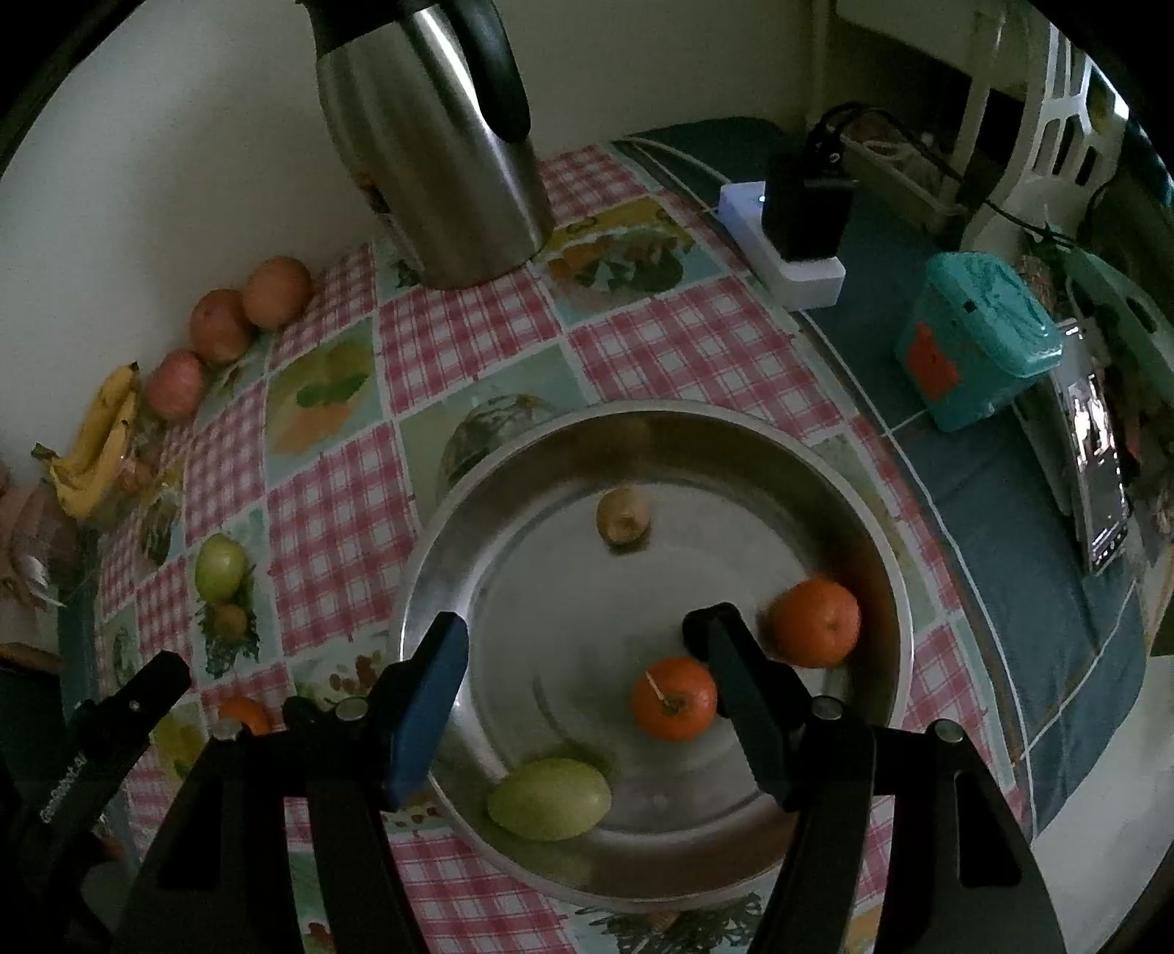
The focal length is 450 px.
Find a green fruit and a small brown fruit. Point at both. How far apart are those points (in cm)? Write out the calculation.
Green fruit: at (551, 798), depth ≈ 15.4 cm
Small brown fruit: at (624, 518), depth ≈ 20.3 cm
Difference in the image plane ≈ 11.8 cm
Depth difference = 20.3 − 15.4 = 4.9 cm
Straight-line distance = √(difference in the image plane² + depth difference²) = √(11.8² + 4.9²) = 12.8 cm
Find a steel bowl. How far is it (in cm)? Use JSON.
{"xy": [874, 536], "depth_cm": 16.6}
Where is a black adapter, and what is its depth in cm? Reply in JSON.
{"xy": [804, 213], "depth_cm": 18.8}
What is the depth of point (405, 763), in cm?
6.7
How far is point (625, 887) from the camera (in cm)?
14.1
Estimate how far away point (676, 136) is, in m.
0.34
